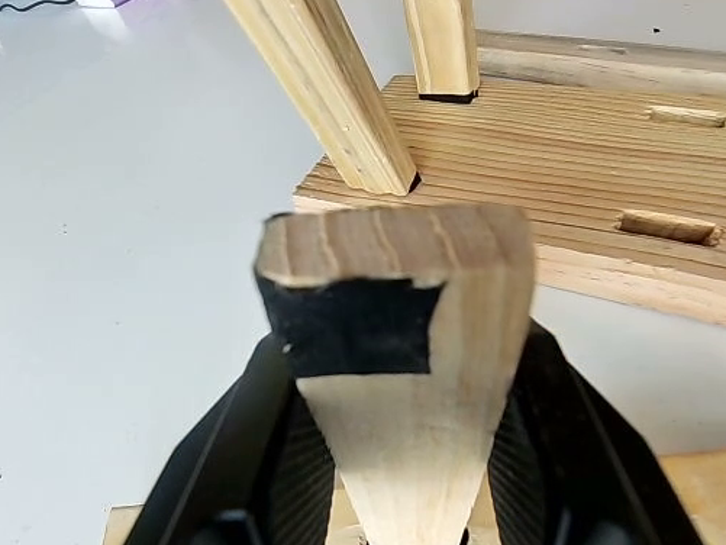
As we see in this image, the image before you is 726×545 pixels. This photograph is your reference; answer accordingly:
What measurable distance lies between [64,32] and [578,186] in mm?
571

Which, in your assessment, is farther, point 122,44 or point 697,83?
point 122,44

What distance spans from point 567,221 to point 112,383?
0.205 meters

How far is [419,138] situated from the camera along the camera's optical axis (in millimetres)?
232

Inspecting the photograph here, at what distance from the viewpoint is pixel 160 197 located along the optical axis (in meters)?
0.279

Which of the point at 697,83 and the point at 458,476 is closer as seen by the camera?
the point at 458,476

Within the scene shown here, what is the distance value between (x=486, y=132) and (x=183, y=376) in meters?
0.184

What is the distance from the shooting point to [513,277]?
0.168 feet

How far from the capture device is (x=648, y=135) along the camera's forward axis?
199 mm

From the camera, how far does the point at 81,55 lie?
0.456 metres

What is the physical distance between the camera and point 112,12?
20.67 inches

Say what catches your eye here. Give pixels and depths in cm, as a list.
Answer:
- short crossbar (400, 373): 5.8 cm

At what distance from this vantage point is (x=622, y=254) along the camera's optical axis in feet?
0.535

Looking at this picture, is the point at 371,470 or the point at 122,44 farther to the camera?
the point at 122,44

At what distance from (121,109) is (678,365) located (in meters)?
0.403

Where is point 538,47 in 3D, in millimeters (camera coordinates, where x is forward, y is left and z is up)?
(263, -105, 135)

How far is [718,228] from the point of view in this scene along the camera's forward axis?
16.1 centimetres

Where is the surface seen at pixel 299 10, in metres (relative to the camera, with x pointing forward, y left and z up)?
(0.151, 0.021, 0.086)
